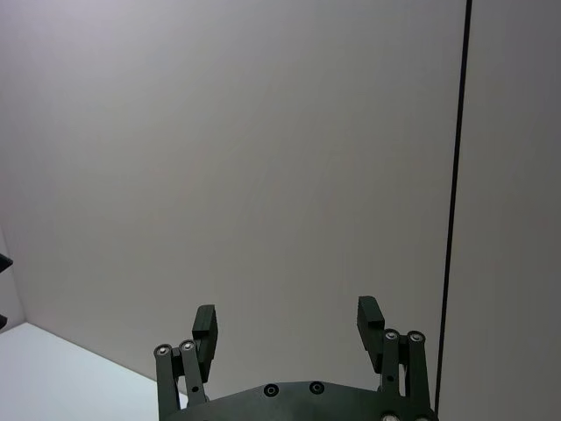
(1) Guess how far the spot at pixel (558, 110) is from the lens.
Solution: 26.9 centimeters.
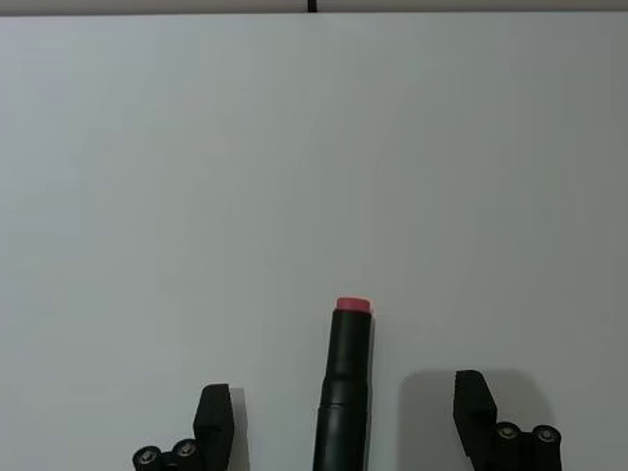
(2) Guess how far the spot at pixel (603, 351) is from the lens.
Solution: 20.5 centimeters.
